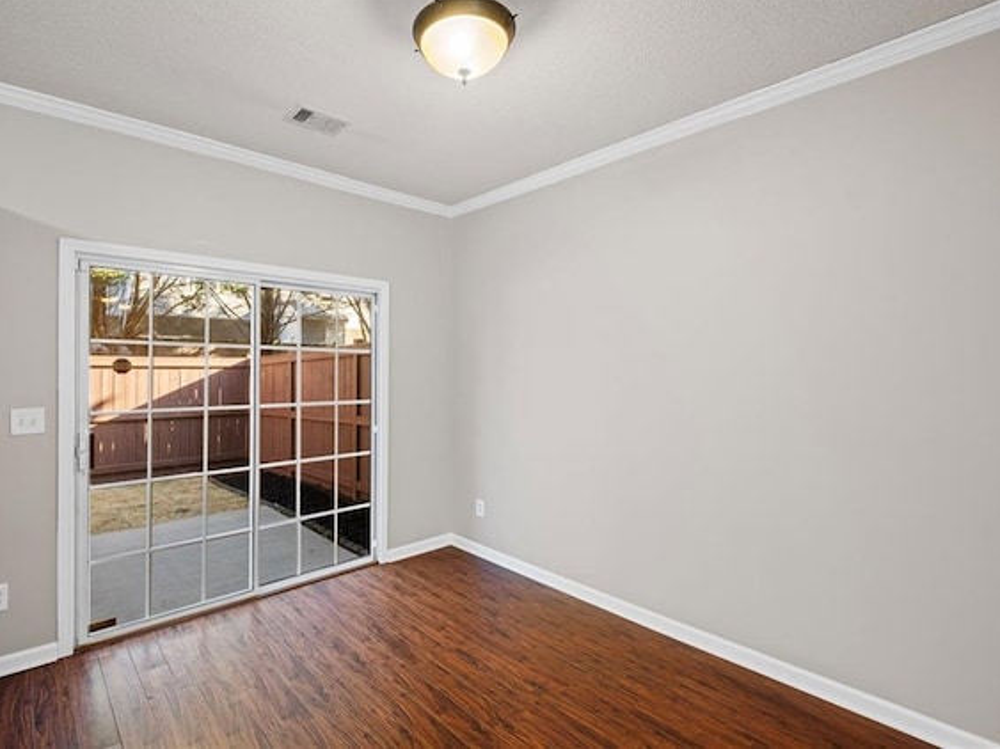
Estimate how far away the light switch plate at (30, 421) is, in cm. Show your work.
Opposite edges: (9, 421), (45, 421)
Physical size: about 17.6 cm
Apparent size = 45 - 9 = 36 px
Focal length: about 540 px
Distance from the camera = focal length * physical size / apparent size = 540 * 17.6 / 36 = 264.0 cm
